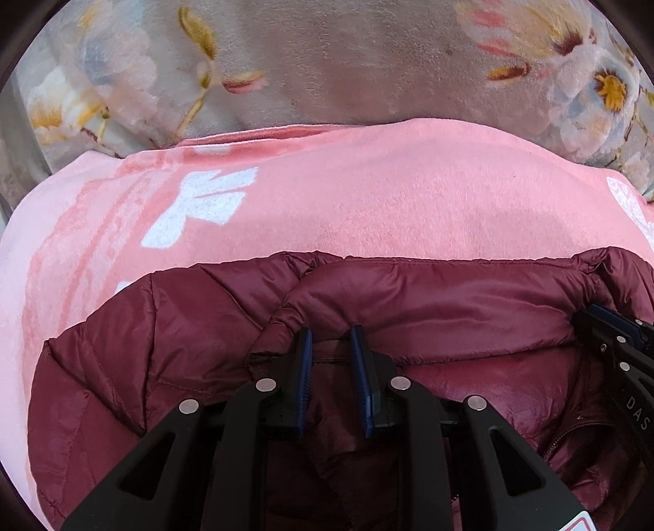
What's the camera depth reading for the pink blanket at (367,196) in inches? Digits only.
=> 6.5
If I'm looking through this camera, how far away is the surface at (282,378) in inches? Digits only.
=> 3.3
